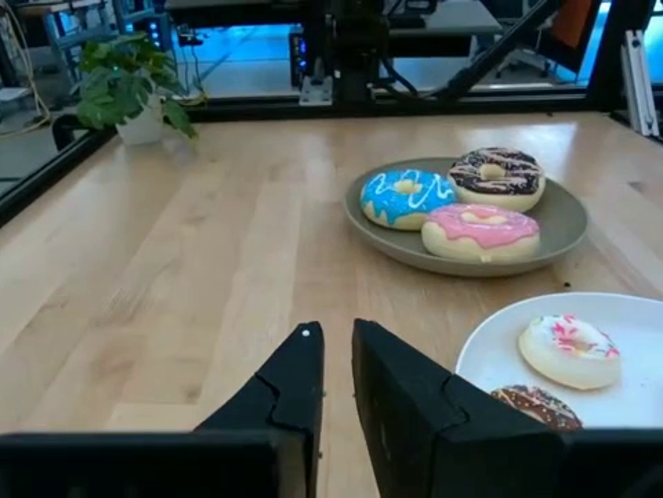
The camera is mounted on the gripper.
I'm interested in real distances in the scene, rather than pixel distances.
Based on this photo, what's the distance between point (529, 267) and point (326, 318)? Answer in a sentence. I get 14.8 cm.
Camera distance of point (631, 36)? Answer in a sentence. That's 63.0 cm.
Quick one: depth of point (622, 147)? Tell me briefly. Maybe 57.1 cm.
